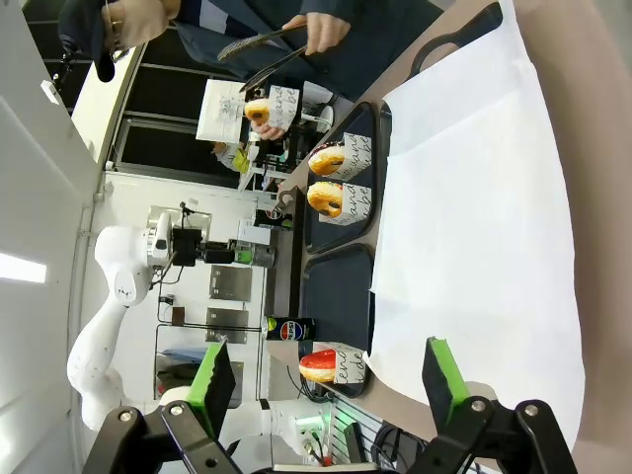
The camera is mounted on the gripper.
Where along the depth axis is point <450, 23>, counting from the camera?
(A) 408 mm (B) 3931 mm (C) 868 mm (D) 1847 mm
(A)
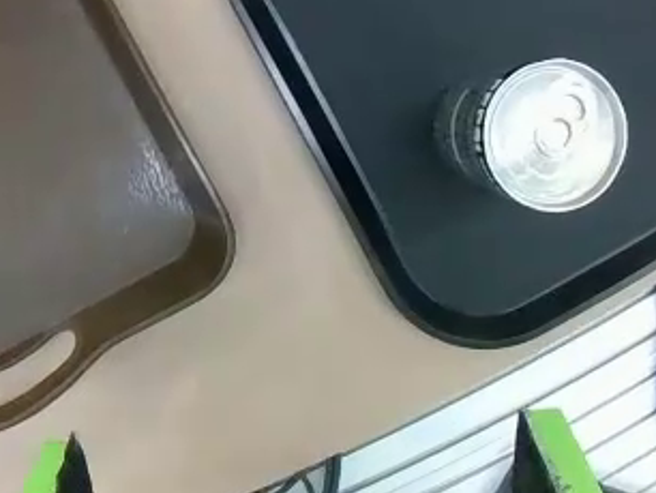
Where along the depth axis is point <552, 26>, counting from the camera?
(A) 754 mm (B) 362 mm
(B)
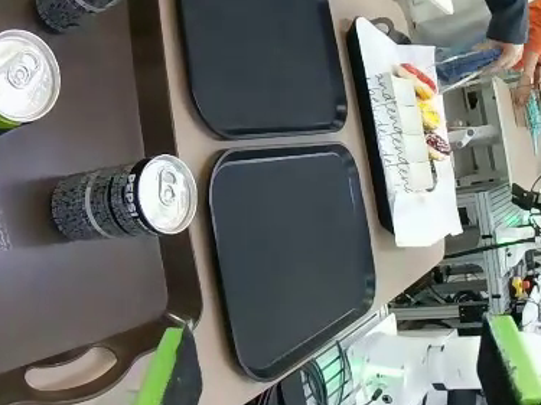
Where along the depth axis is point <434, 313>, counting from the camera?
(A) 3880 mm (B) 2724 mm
(B)
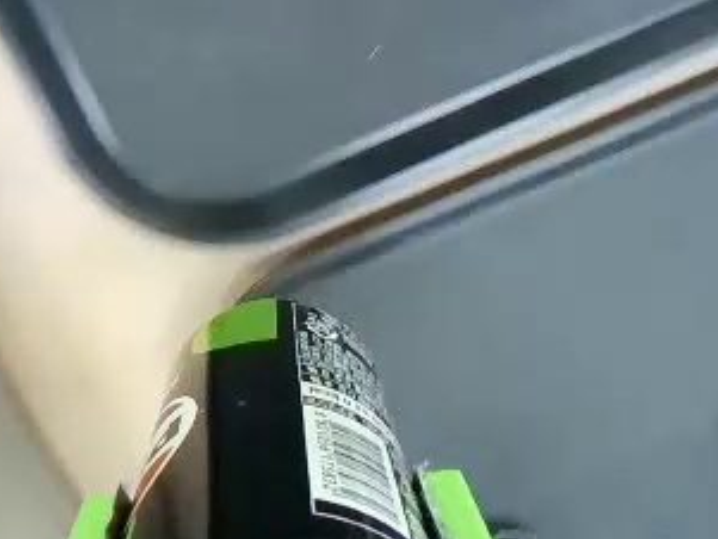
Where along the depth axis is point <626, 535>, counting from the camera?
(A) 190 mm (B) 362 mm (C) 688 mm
(B)
